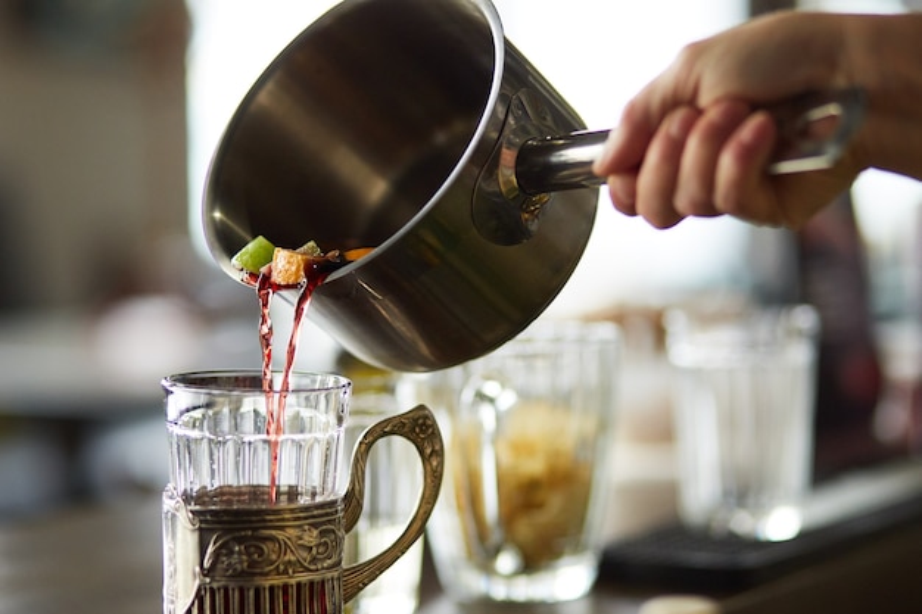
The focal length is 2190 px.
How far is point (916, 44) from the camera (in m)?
0.809
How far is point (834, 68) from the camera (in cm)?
80.1
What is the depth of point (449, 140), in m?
0.963
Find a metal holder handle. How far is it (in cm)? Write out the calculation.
Position in the image: (355, 492)
Edge pixels: (345, 602), (423, 405)
Apparent span = sqrt((423 - 345)**2 + (602 - 405)**2) = 212 px
True span ~ 8.6 cm
Depth = focal length * true span / apparent span = 2190 * 8.6 / 212 = 88.8 cm
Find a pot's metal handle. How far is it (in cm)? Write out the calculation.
Position in the image: (796, 150)
Edge pixels: (516, 171), (860, 121)
Apparent span = sqrt((860 - 516)**2 + (171 - 121)**2) = 348 px
True span ~ 12.1 cm
Depth = focal length * true span / apparent span = 2190 * 12.1 / 348 = 76.1 cm
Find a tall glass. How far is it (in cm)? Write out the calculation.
Position in the image: (526, 464)
Edge pixels: (500, 600), (553, 323)
Apparent span = sqrt((553 - 500)**2 + (600 - 323)**2) = 282 px
True span ~ 13.4 cm
Depth = focal length * true span / apparent span = 2190 * 13.4 / 282 = 104.1 cm
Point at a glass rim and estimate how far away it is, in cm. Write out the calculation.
Position in the image: (252, 382)
Edge pixels: (161, 382), (351, 382)
Apparent span = 351 - 161 = 190 px
True span ~ 7.4 cm
Depth = focal length * true span / apparent span = 2190 * 7.4 / 190 = 85.3 cm
